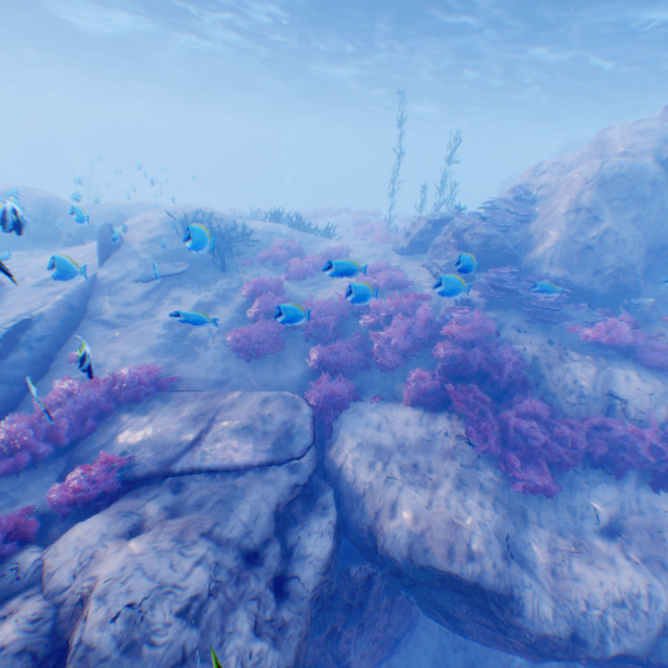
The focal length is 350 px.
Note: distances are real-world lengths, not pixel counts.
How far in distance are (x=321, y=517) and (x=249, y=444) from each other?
198cm

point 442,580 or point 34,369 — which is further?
point 34,369

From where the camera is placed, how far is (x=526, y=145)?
55.5 meters

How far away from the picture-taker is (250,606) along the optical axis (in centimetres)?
475

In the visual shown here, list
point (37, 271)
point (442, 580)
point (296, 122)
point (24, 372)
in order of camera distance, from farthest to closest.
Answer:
point (296, 122), point (37, 271), point (24, 372), point (442, 580)

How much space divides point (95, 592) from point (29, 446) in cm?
307

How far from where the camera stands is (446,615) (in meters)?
6.48

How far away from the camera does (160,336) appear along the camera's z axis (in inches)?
360

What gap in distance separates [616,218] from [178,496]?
14363 mm

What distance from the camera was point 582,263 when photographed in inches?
433

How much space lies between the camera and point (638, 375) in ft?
26.9

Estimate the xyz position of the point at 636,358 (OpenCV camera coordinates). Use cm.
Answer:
(772, 61, 888)

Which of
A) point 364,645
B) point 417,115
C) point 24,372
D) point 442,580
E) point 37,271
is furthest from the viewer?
point 417,115

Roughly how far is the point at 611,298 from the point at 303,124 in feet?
190

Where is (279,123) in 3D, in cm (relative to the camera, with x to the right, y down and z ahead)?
(-921, -3541, 5769)

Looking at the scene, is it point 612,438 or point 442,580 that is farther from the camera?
point 612,438

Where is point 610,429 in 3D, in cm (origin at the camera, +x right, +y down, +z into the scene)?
(609, 210, 768)

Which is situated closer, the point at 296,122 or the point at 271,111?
the point at 271,111

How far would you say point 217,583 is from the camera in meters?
4.75

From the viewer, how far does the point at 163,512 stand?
540cm

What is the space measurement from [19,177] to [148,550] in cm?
8976

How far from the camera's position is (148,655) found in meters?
3.79

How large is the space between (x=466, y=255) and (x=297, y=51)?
25604 mm
